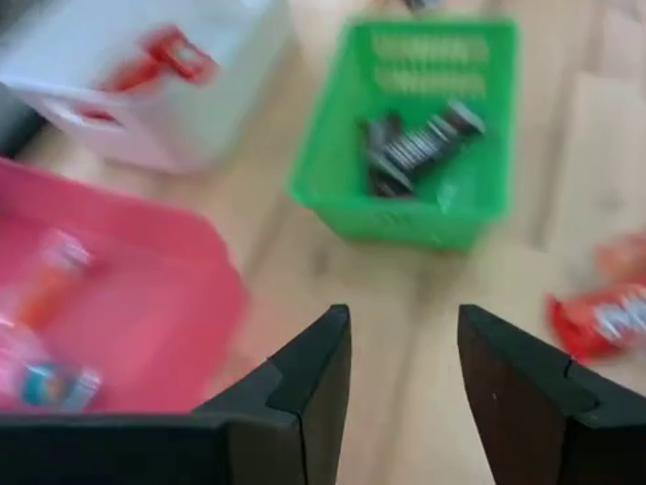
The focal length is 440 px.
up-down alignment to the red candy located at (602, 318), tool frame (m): down 0.05
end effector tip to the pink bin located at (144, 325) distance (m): 0.22
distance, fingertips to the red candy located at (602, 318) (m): 0.15
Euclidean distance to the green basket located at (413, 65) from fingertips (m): 0.25
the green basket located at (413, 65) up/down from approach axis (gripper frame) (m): up 0.07
